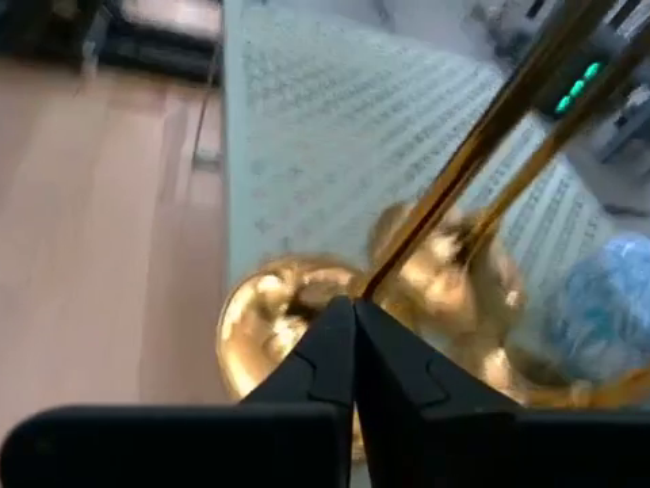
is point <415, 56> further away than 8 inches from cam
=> Yes.
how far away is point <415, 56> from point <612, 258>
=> Around 20.7 centimetres.
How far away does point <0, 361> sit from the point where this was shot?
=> Around 22.3 centimetres.
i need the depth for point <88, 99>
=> Around 36.8 centimetres.
